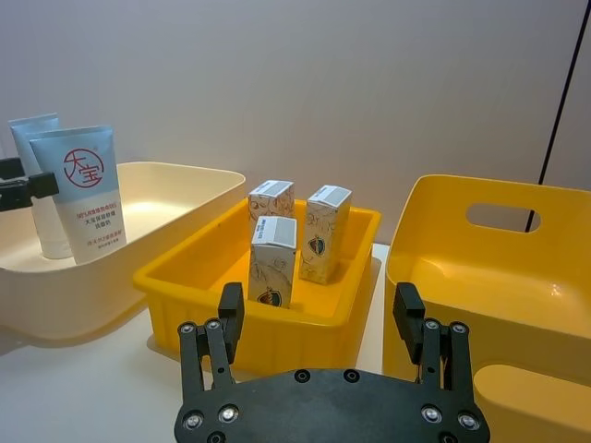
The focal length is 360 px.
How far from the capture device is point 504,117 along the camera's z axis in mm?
424

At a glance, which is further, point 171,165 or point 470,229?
point 171,165

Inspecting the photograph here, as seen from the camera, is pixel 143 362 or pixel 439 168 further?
pixel 439 168

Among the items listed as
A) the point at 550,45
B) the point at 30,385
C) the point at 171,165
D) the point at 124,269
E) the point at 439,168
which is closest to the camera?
the point at 30,385

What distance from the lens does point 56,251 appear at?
1.511 ft

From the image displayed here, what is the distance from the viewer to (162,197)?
63.7 cm

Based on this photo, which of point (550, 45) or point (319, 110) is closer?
point (550, 45)

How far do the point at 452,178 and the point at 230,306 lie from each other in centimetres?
36.5

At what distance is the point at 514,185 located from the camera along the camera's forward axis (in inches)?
16.39

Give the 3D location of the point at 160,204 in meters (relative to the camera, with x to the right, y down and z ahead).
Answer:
(-0.240, -0.030, 0.636)

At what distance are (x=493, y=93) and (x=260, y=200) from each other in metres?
0.298

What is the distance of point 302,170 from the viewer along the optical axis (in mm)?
542

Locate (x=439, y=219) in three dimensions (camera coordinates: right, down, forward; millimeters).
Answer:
(179, -3, 456)

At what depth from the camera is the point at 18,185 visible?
10.79 inches

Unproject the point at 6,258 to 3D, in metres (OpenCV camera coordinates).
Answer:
(-0.368, 0.048, 0.456)

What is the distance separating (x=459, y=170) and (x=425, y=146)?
0.174ft

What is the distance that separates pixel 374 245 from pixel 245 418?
0.450 m

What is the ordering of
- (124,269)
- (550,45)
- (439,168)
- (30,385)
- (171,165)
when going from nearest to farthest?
(30,385) → (124,269) → (550,45) → (439,168) → (171,165)

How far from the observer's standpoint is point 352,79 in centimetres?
47.0

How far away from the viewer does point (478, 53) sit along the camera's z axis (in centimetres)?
41.0

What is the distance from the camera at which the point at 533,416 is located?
0.665ft

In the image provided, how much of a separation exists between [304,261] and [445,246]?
189 millimetres

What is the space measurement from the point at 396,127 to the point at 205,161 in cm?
31.0
